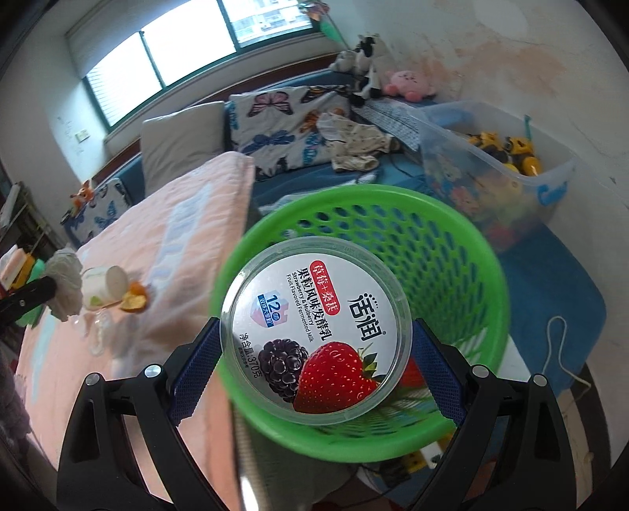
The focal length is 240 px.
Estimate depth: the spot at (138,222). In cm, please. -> 44.1
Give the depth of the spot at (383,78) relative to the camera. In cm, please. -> 83.9
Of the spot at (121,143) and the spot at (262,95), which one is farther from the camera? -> spot at (121,143)
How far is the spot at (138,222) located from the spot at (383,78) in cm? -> 107.0
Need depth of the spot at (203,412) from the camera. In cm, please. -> 15.4
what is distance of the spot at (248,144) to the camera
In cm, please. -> 103.3
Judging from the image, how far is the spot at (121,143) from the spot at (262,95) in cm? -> 147.9
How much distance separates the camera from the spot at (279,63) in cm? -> 139.8
